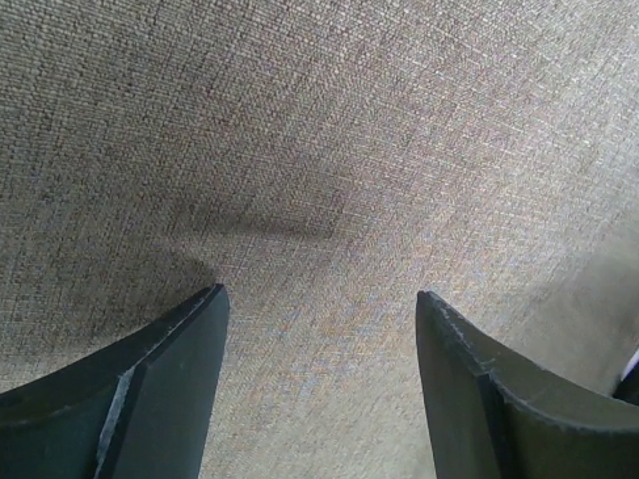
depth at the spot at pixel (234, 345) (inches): 7.0
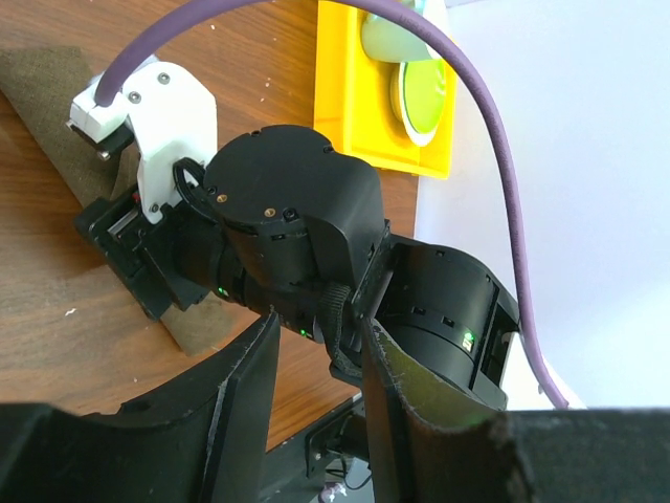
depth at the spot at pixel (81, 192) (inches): 11.8
